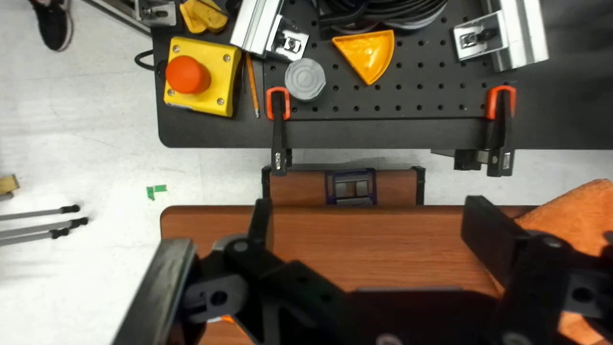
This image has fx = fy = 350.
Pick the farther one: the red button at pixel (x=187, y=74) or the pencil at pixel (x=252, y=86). The pencil is deeper.
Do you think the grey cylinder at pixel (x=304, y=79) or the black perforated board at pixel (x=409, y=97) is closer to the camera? The grey cylinder is in front.
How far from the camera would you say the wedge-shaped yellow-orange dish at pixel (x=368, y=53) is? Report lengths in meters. It's 0.416 meters away.
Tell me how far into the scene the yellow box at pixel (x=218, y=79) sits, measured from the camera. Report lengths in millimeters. Roughly 384 millimeters from the viewpoint.
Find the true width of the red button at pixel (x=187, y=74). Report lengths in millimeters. Looks like 43 millimeters.
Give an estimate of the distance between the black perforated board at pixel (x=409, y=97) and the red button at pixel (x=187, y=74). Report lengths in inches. Close to 10.1 inches.
